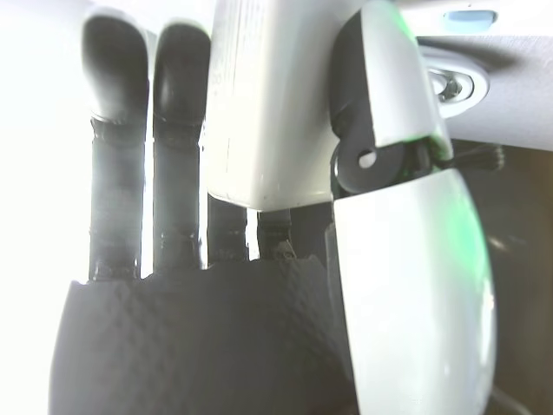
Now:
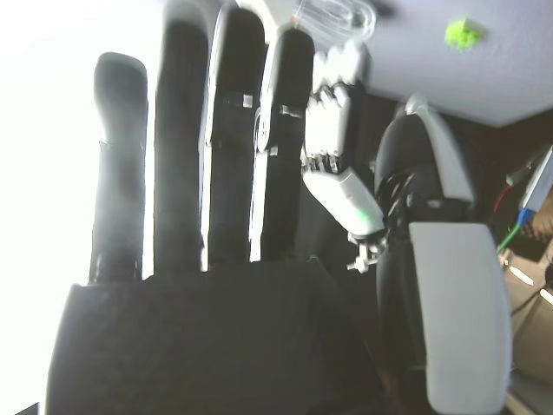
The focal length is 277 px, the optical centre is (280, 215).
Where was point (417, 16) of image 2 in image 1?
out of view
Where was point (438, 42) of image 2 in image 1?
out of view
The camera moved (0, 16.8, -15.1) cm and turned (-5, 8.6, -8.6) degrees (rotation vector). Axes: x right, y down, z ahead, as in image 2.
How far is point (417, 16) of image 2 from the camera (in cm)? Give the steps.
Same point in image 1: out of view, so can't triangulate
Estimated depth ≈ 35.3 cm
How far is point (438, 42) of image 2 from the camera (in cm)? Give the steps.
Same point in image 1: out of view, so can't triangulate
Estimated depth ≈ 40.1 cm
